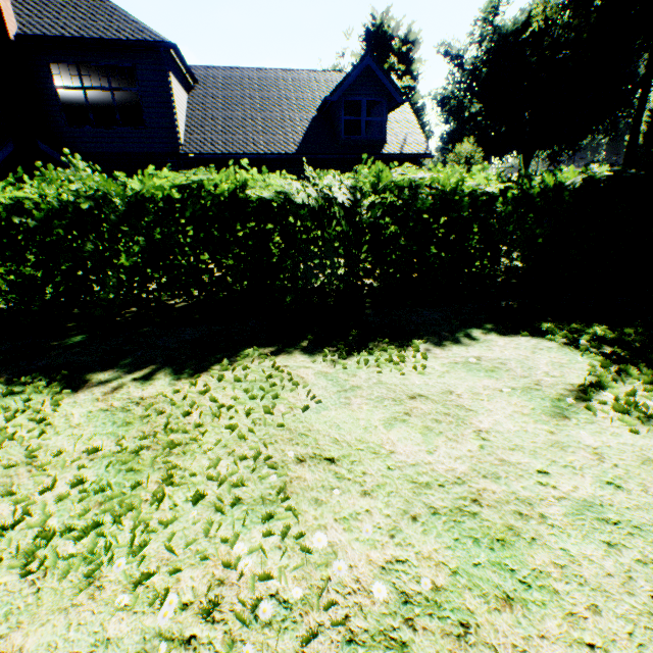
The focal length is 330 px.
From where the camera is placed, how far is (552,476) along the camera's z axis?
242cm

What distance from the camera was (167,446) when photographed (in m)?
2.90

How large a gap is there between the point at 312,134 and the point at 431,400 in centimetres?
1439

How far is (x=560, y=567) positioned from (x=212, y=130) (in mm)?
16472

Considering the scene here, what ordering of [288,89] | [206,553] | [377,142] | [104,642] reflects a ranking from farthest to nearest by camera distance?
[288,89] > [377,142] > [206,553] > [104,642]

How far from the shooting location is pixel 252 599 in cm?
178

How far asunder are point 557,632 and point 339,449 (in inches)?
62.8

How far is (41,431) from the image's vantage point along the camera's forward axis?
320 cm

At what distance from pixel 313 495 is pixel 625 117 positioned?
6670 cm

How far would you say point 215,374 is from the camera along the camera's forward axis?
12.9 feet

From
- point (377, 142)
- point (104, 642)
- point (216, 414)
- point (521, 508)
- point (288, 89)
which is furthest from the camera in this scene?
point (288, 89)

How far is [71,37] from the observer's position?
11.1 metres

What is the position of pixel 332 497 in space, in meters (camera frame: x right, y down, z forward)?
(0.04, 1.20, 2.29)

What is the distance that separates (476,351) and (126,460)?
4107 millimetres

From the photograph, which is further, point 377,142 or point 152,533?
point 377,142

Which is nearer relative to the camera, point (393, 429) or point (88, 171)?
point (393, 429)

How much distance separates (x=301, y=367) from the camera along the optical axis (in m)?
4.02

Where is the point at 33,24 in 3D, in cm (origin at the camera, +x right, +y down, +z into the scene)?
(-1004, -1032, 1118)

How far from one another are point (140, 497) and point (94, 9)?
17.9 m

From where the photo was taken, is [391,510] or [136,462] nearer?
[391,510]

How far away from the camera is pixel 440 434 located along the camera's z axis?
2.87m

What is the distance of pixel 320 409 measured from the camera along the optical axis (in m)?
3.23

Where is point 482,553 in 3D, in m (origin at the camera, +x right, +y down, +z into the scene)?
(0.92, 1.35, 1.94)
